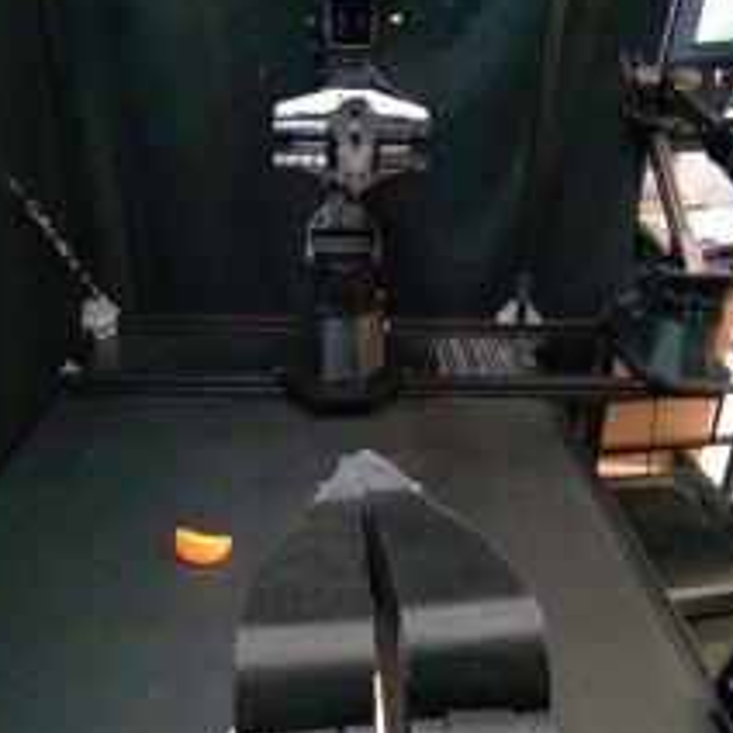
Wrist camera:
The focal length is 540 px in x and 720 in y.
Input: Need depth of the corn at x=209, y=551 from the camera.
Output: ~625 mm.
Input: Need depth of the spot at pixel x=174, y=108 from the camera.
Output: ~1008 mm.
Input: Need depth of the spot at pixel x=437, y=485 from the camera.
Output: ~741 mm.
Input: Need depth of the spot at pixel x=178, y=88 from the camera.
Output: ~997 mm.
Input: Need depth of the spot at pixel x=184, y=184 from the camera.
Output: ~1052 mm.
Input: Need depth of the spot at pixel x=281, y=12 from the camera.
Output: ~963 mm.
